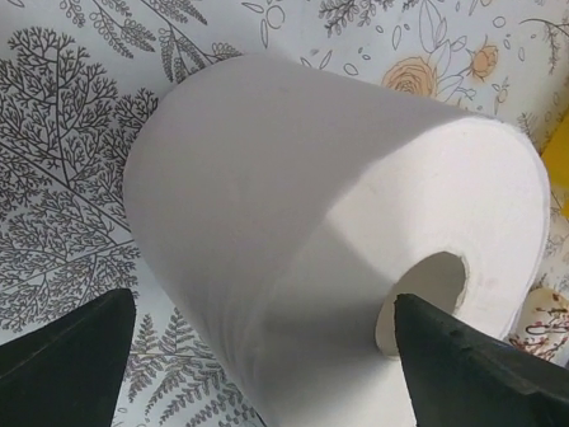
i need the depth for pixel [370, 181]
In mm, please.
108 millimetres.
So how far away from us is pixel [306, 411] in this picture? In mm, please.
128 millimetres.
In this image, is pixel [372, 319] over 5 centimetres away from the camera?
Yes.
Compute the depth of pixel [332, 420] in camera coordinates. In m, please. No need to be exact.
0.14 metres.
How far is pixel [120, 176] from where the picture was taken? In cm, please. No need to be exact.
18 centimetres.
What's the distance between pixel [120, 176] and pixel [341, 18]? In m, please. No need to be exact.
0.11 metres.
